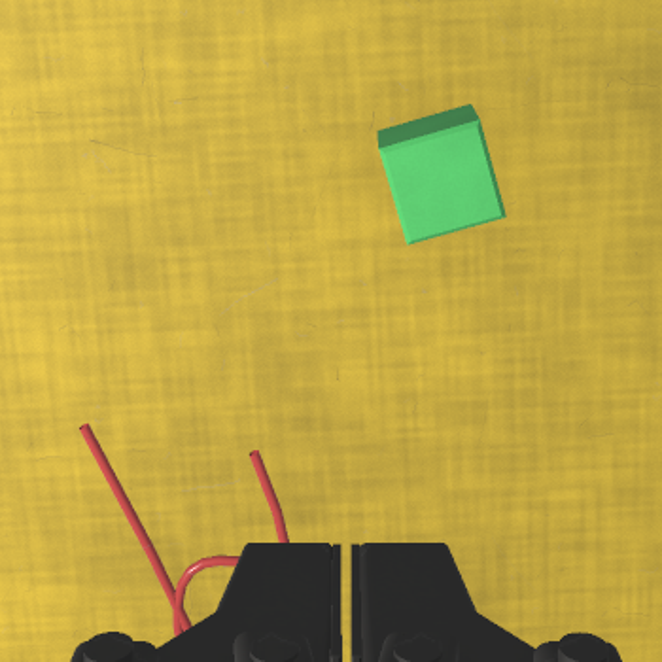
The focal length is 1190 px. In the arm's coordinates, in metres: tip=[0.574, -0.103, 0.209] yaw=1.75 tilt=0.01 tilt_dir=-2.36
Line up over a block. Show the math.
Block: pixel (441, 174)
Spot straight below the gripper: (351, 171)
Gap right in the picture ≈ 0.024 m
Gap up in the picture ≈ 0.006 m
Picture right, in the arm's axes = (cos(yaw), sin(yaw)) = (cos(1.75), sin(1.75)) = (-0.178, 0.984)
Picture up, in the arm's axes = (-sin(yaw), cos(yaw)) = (-0.984, -0.178)
Move = gap right × picture right + gap up × picture up = 0.024 × (-0.178, 0.984) + 0.006 × (-0.984, -0.178) = (-0.010, 0.023) m
Target = tip + move = (0.574, -0.103) + (-0.010, 0.023) = (0.564, -0.080) m
Length of the move = √((-0.010)² + 0.023²) = 0.025 m
Already lined up (within 0.02 m)? 0.025 ≥ 0.02, so no
